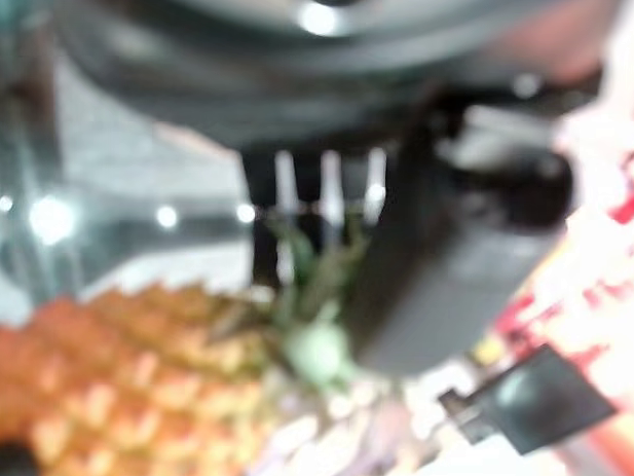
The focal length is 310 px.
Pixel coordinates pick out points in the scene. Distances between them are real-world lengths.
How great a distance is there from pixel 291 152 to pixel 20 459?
10.3 cm

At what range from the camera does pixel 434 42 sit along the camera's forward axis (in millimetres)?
38

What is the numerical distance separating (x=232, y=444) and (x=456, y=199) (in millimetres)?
107

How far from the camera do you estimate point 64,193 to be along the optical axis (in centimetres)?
20.6

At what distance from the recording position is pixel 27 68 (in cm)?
14.5

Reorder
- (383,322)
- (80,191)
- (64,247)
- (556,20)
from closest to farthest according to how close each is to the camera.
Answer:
(556,20) < (383,322) < (64,247) < (80,191)

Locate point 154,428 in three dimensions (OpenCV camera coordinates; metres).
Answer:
(-0.049, 0.058, 0.095)

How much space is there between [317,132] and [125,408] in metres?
0.096

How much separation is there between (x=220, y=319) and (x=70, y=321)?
4.8cm

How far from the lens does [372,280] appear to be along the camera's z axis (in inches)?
2.83

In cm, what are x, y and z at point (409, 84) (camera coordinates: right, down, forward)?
(1.3, -2.1, 4.3)

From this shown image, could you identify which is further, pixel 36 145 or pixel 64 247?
pixel 64 247

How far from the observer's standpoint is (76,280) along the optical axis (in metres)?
0.253

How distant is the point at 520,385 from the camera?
0.964m

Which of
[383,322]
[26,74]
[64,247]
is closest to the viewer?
[383,322]

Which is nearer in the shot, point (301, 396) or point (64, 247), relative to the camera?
point (301, 396)

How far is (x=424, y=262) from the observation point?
51 millimetres

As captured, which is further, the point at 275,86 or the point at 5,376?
the point at 5,376

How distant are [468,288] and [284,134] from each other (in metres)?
0.046

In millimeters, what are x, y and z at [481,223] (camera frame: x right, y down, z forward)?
(23, -2, 42)

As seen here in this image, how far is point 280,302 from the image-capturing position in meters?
0.123

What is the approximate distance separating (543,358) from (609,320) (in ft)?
0.763

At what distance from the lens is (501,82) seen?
42 millimetres
